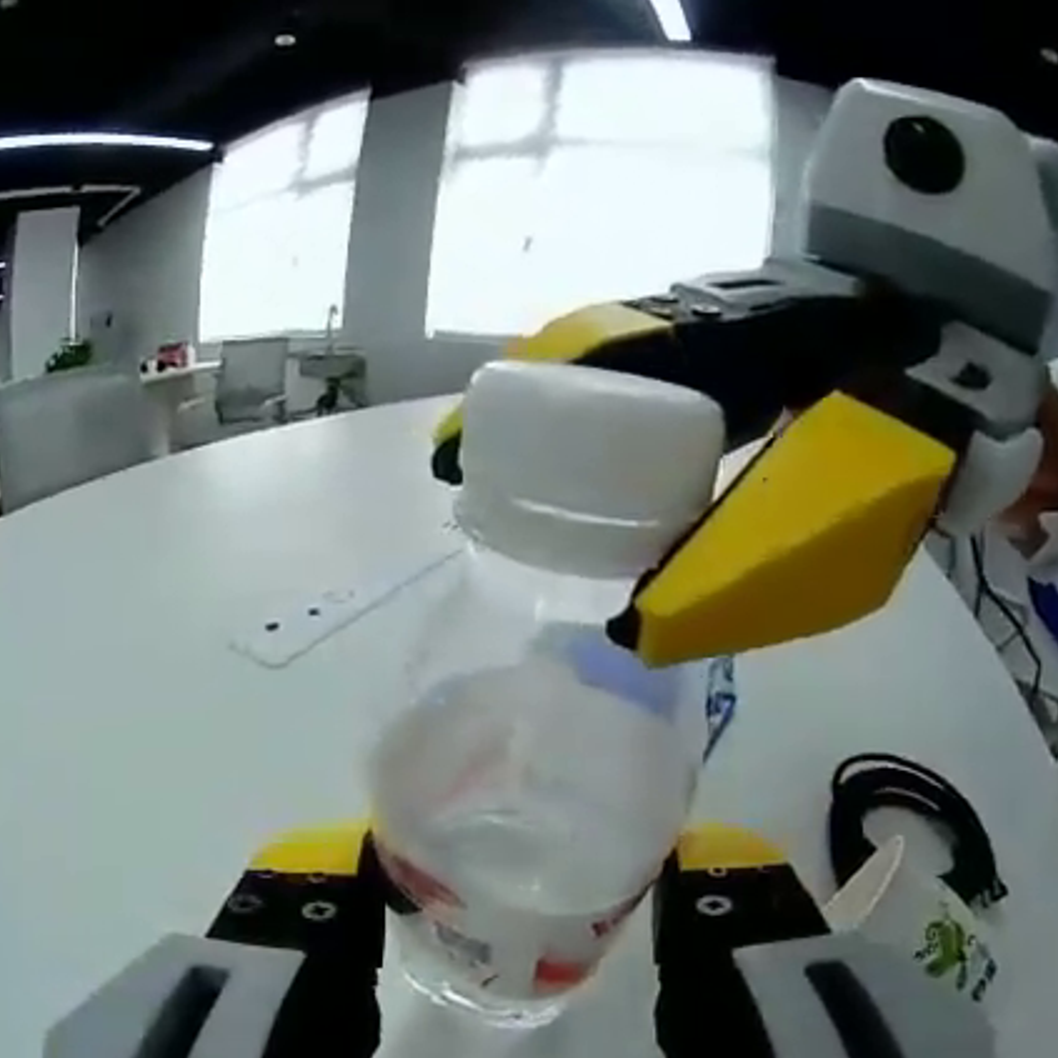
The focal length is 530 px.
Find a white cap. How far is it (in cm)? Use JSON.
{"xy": [589, 466], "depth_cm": 5.4}
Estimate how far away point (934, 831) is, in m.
0.205
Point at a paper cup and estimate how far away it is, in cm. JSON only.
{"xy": [894, 904], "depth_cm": 11.6}
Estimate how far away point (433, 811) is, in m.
0.077
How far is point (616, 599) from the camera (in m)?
0.061
